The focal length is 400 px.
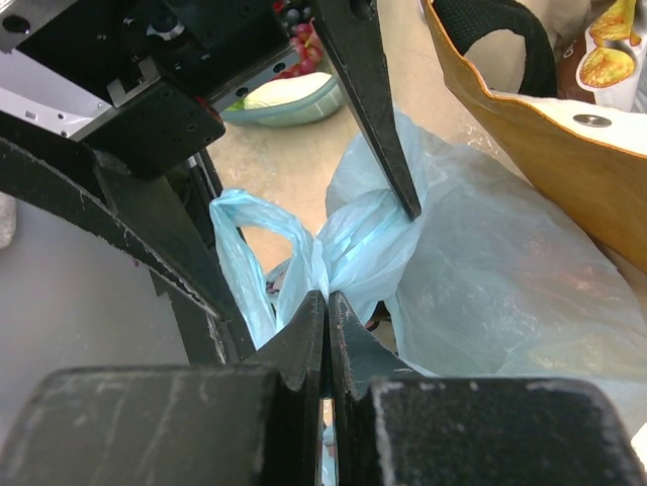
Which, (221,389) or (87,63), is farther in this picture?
(87,63)

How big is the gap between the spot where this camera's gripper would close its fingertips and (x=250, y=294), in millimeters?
38

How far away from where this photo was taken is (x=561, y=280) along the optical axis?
0.286 metres

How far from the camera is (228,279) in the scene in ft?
0.575

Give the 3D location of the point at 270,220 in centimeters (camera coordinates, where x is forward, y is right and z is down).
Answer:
(17.7, -2.7, -1.3)

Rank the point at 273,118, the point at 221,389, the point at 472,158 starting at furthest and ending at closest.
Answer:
the point at 273,118 > the point at 472,158 > the point at 221,389

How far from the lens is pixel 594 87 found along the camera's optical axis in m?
0.263

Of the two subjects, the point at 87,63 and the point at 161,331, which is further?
the point at 161,331

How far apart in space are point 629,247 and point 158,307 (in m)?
0.521

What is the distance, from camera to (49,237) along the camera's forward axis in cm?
66.5

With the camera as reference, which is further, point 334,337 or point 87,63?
point 87,63

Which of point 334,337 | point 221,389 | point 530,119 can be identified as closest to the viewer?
point 221,389

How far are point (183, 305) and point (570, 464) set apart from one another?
21.18 inches

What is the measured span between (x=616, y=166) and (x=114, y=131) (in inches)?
9.31

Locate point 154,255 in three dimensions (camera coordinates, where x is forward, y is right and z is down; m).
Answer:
(0.150, -0.067, 0.002)

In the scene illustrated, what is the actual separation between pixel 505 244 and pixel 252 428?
0.311 m

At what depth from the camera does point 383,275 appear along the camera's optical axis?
15.3 centimetres

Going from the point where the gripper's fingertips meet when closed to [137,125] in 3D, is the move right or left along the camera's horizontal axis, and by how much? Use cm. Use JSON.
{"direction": "left", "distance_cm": 7.5}

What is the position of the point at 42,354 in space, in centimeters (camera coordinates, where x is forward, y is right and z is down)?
(60.4, -44.4, 16.2)

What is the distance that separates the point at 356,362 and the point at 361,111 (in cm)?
8.8

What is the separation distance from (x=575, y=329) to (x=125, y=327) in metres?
0.537

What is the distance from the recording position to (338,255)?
0.144m

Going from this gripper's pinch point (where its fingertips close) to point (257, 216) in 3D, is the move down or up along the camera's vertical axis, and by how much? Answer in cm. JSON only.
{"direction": "up", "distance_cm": 3.3}

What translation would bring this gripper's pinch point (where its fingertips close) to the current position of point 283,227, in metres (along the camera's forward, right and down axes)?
(0.022, -0.019, -0.027)

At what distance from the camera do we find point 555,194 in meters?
0.287

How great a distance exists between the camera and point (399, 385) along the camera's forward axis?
0.108ft

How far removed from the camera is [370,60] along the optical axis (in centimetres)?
12.7
